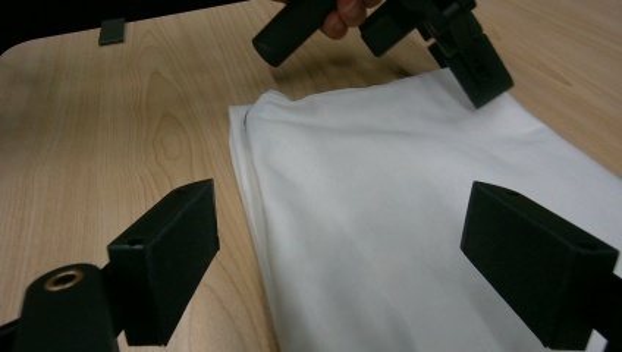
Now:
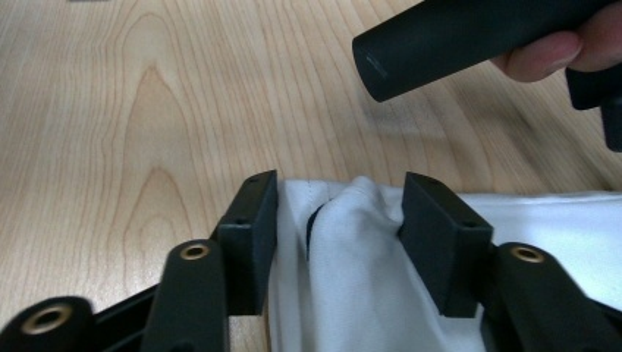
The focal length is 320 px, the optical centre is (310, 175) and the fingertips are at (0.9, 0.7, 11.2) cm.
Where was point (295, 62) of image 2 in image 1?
[240, 59]
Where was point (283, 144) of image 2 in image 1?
[235, 95]
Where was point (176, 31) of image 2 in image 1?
[167, 53]
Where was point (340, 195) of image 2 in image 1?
[257, 101]
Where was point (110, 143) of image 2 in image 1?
[138, 107]
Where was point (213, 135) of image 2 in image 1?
[195, 96]
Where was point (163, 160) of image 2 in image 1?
[169, 111]
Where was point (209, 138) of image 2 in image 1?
[193, 98]
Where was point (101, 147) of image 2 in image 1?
[134, 110]
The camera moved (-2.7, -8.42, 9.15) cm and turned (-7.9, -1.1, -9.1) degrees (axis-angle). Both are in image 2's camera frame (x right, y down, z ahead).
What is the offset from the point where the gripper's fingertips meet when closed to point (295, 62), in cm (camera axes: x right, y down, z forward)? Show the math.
In image 1: (240, 59)
Lens distortion: small
Corrected for the turn = (240, 59) rotated by (7.9, 1.1, 9.1) degrees = (266, -3)
Disparity in y = -3 − 62 = -65 px
Pixels from centre = -3 − 175 = -178 px
Depth = (focal length × move down − pixels from centre × move ahead) ÷ disparity = (320 × (-8.42) − (-178) × 9.15) ÷ (-65) = (-2694.4 − (-1628.7)) ÷ (-65) = -1065.7 ÷ (-65) = 16.4 cm
Right of the camera = (x − centre x) × depth ÷ focal length = (295 − 310) × 16.4 ÷ 320 = -0.8 cm
Down from the camera = (y − centre y) × depth ÷ focal length = (62 − 175) × 16.4 ÷ 320 = -5.8 cm
From the fingertips = (right, down, depth) − fingertips = (-0.8, -5.8, 16.4) − (0.9, 0.7, 11.2) = (-1.7, -6.5, 5.2) cm
Would the fingertips close on that exact spot? no
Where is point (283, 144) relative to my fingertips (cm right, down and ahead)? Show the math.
In image 1: (235, 95)
Lens distortion: small
Corrected for the turn = (235, 95) rotated by (7.9, 1.1, 9.1) degrees = (256, 36)
Disparity in y = 36 − 144 = -108 px
Pixels from centre = 36 − 175 = -139 px
Depth = (focal length × move down − pixels from centre × move ahead) ÷ disparity = (320 × (-8.42) − (-139) × 9.15) ÷ (-108) = (-2694.4 − (-1271.85)) ÷ (-108) = -1422.55 ÷ (-108) = 13.2 cm
Right of the camera = (x − centre x) × depth ÷ focal length = (283 − 310) × 13.2 ÷ 320 = -1.1 cm
Down from the camera = (y − centre y) × depth ÷ focal length = (144 − 175) × 13.2 ÷ 320 = -1.3 cm
From the fingertips = (right, down, depth) − fingertips = (-1.1, -1.3, 13.2) − (0.9, 0.7, 11.2) = (-2.0, -2.0, 2.0) cm
Would the fingertips close on that exact spot? no
